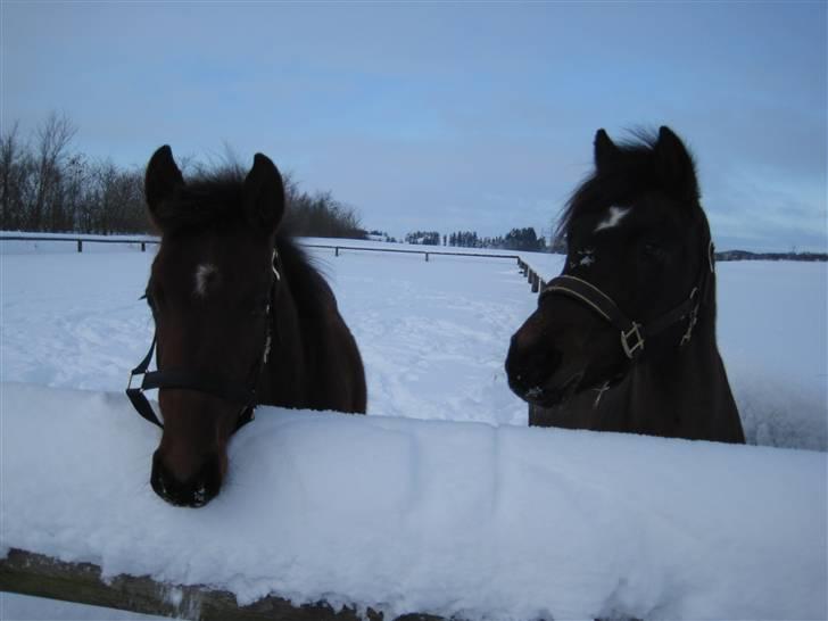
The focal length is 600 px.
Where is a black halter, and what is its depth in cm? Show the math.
Position in the image: (204, 379)
Edge pixels: (138, 411), (272, 336)
Size in pixels = sqrt((272 - 138)**2 + (411 - 336)**2) = 154 px
Physical size ~ 24.5 cm
Depth = focal length * physical size / size in pixels = 600 * 24.5 / 154 = 95.5 cm
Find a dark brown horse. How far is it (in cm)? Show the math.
Position in the image: (233, 323)
Edge pixels: (216, 494), (230, 170)
Size in pixels = sqrt((230 - 216)**2 + (494 - 170)**2) = 324 px
Physical size ~ 59.5 cm
Depth = focal length * physical size / size in pixels = 600 * 59.5 / 324 = 110.2 cm
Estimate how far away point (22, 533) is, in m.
0.85
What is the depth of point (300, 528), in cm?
80.2
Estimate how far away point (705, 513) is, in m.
0.77
